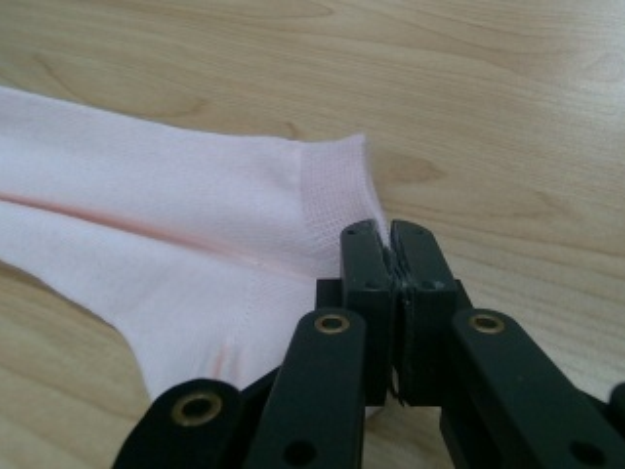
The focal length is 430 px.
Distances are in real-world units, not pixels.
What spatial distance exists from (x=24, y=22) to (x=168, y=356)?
0.208 meters

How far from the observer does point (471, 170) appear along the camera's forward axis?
0.126 metres

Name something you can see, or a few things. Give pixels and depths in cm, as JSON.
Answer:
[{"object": "ribbed cuff", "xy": [334, 176], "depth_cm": 11.1}]

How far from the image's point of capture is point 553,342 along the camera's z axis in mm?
99

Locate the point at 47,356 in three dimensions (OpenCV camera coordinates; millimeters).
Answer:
(-76, 35, 128)

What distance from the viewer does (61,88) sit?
0.187 m

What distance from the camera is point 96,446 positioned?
0.113m

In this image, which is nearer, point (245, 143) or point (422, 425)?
point (422, 425)

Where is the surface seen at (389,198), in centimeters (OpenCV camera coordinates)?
(2.2, -1.0, 12.1)

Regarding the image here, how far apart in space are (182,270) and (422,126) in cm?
8.7

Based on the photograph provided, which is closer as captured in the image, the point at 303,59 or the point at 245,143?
the point at 245,143

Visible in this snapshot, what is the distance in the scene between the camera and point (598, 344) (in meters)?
0.096

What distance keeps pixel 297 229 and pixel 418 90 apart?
0.075 meters

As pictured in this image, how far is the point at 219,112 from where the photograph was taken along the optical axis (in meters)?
0.161

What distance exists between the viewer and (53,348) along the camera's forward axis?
12.9 cm

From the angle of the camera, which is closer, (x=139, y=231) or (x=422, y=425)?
(x=422, y=425)

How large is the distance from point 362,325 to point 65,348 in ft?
0.330

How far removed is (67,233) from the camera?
0.420ft
